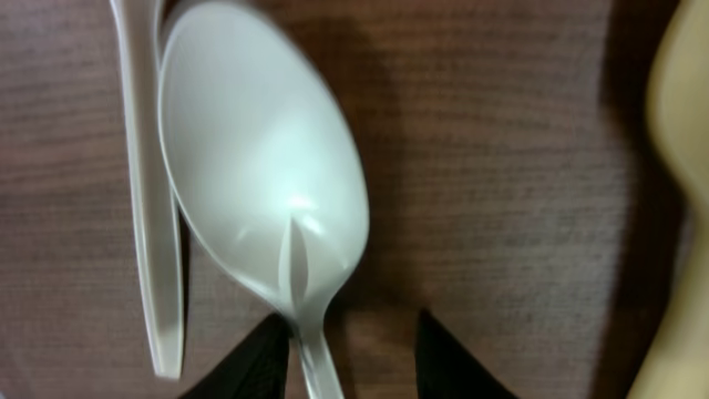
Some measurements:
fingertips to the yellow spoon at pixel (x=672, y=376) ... 0.084 m
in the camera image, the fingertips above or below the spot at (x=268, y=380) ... above
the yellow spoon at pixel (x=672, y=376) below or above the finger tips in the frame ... below
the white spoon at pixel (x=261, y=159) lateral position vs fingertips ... left 0.018 m
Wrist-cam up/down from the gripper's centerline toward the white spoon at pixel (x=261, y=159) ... up
